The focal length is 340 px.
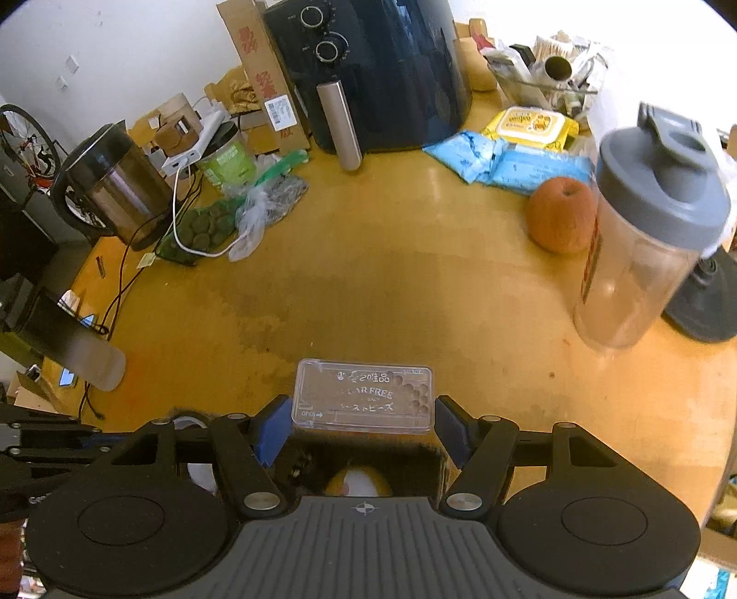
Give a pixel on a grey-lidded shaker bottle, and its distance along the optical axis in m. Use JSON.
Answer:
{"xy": [645, 230], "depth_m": 0.130}

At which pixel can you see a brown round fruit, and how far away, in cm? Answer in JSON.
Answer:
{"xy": [560, 214], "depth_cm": 27.2}

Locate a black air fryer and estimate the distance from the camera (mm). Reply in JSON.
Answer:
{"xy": [368, 68], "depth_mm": 363}

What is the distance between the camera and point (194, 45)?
2.351 feet

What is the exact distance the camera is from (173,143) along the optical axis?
0.422 m

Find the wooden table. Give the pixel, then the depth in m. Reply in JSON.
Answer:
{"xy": [368, 276], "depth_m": 0.373}

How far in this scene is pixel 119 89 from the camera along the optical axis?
2.897 feet

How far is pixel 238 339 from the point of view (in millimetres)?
384

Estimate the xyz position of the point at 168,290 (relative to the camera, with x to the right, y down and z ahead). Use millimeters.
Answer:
(-313, -48, 490)

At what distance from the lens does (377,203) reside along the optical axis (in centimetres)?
43.6

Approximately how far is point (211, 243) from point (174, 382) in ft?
0.740

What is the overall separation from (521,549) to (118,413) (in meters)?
0.522

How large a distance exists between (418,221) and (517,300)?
0.157 meters

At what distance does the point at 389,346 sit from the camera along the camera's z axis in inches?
12.62

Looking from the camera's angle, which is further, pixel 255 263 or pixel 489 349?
pixel 255 263

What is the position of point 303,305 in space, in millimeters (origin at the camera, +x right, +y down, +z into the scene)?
(-67, -16, 380)

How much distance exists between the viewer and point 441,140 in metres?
0.455

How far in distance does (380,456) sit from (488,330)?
5.81 inches

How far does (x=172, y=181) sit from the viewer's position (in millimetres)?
704

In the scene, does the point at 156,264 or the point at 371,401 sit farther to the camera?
the point at 156,264

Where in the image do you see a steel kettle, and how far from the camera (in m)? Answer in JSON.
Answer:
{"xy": [110, 184], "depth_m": 0.493}

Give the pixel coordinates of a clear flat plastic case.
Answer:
(364, 396)

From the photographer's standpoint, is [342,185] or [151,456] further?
[342,185]
